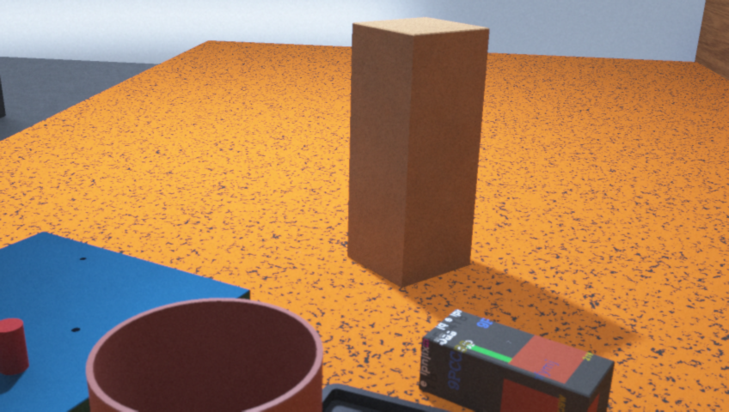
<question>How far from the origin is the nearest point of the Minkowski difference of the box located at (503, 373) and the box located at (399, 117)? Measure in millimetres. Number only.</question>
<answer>104</answer>
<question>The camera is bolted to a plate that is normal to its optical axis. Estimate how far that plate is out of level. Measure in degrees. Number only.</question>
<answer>69</answer>
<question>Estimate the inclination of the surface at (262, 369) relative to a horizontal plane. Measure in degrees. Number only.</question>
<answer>88</answer>
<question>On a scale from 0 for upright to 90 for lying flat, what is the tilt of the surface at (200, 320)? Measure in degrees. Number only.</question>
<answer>0</answer>
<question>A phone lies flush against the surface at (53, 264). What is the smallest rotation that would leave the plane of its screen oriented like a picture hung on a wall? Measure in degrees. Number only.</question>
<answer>90</answer>
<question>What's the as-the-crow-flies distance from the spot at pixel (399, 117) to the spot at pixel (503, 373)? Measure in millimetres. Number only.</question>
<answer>209</answer>
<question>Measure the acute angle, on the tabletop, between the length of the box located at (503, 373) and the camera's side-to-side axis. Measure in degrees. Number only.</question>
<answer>34</answer>
